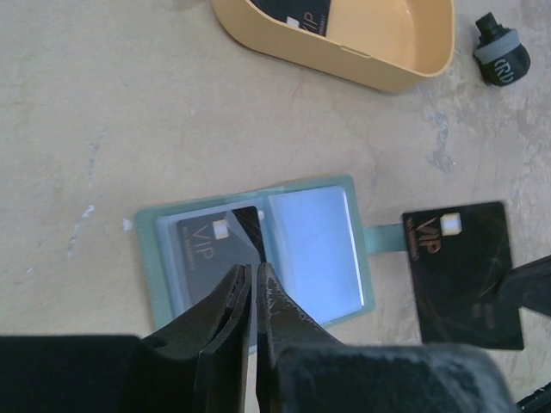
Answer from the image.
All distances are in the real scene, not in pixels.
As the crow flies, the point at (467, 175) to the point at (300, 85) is one hundred ninety-one millimetres.
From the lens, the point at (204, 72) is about two hundred forty-one millimetres away.
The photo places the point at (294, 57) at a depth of two hundred fifty-eight millimetres.
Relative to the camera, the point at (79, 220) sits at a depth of two hundred three millimetres.
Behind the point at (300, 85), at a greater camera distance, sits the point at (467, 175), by seventy-seven millimetres.
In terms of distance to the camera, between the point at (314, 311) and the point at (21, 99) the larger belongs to the point at (314, 311).
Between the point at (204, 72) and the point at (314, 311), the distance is one hundred seventy-five millimetres.
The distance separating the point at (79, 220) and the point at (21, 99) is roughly seventy-one millimetres.
